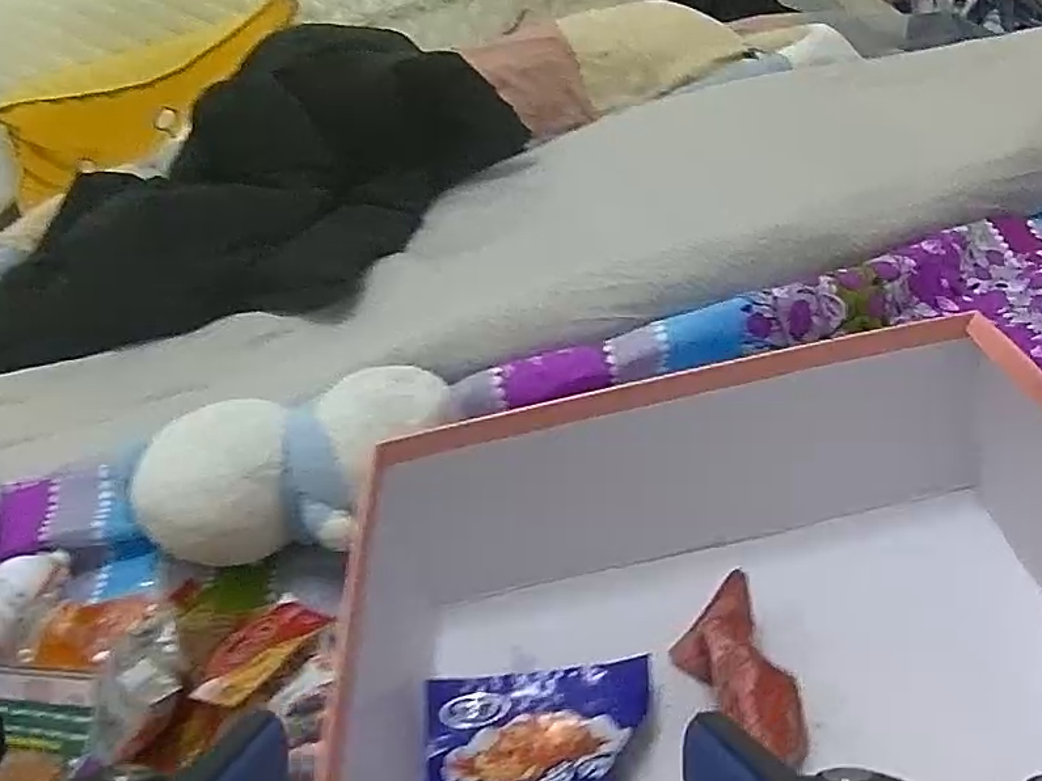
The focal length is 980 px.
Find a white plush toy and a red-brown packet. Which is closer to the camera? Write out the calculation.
White plush toy: pixel (247, 477), depth ≈ 59.0 cm
Red-brown packet: pixel (720, 655), depth ≈ 42.2 cm
Comparison: 42.2 < 59.0
Closer: red-brown packet
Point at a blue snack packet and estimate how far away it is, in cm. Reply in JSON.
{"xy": [523, 750], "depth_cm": 45.3}
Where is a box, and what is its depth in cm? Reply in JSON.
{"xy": [982, 602], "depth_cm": 45.7}
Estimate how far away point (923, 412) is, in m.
0.495
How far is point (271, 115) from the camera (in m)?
0.974
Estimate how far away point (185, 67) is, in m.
1.676
